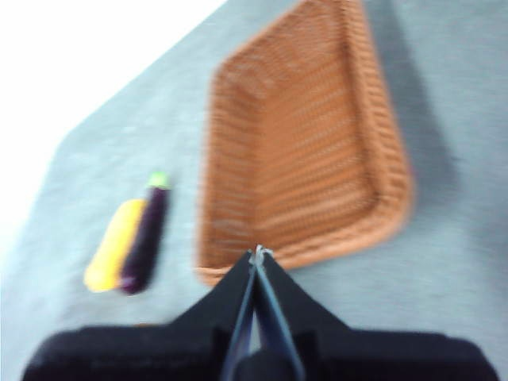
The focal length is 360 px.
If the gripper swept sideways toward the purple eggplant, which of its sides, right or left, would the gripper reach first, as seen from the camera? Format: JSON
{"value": "right"}
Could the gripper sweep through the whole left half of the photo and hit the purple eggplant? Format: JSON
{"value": "yes"}
